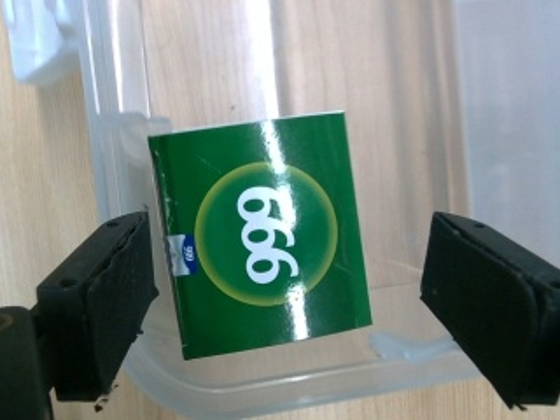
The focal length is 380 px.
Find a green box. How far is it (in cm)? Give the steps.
Position in the image: (254, 179)
Opposite edges: (245, 124), (279, 344)
Apparent span = √((279 - 245)² + (344 - 124)²) = 223 px
True span ≈ 8.4 cm
Distance from the camera = focal length · true span / apparent span = 380 · 8.4 / 223 = 14.3 cm
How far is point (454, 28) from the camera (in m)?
0.236
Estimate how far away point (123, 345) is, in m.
0.079
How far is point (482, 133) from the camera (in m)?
0.240
